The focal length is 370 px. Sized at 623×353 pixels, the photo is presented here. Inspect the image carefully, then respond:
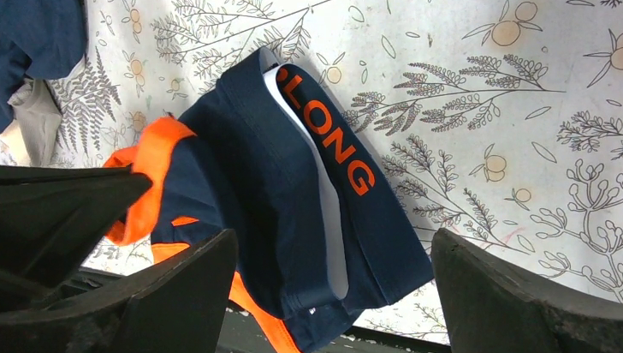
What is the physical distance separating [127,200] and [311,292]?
0.416 feet

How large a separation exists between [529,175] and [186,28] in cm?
23.2

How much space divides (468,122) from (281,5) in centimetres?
12.5

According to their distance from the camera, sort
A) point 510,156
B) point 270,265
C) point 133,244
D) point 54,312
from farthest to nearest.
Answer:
point 133,244 → point 270,265 → point 510,156 → point 54,312

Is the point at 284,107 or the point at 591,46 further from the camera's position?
the point at 284,107

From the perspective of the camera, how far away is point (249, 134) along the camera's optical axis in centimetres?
22.0

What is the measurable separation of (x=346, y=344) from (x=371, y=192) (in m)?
0.126

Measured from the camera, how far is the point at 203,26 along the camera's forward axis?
0.828 feet

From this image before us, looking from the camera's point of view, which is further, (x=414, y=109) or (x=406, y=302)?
(x=406, y=302)

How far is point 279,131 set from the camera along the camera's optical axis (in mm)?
212

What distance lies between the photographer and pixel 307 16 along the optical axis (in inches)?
8.31

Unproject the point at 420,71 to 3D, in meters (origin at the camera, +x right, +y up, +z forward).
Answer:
(0.055, 0.053, 0.186)

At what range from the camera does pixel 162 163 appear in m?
0.226

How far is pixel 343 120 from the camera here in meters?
0.210

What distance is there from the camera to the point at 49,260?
0.211m

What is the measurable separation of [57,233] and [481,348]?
216 mm

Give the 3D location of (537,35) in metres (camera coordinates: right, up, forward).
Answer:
(0.098, 0.061, 0.156)

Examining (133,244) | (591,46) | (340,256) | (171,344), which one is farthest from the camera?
(133,244)

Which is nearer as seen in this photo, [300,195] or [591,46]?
[591,46]

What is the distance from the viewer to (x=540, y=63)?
158 mm

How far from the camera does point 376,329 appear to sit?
24.5cm

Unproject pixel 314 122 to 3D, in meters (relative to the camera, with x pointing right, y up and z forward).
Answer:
(0.002, 0.031, 0.217)

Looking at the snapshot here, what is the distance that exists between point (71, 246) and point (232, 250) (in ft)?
0.427
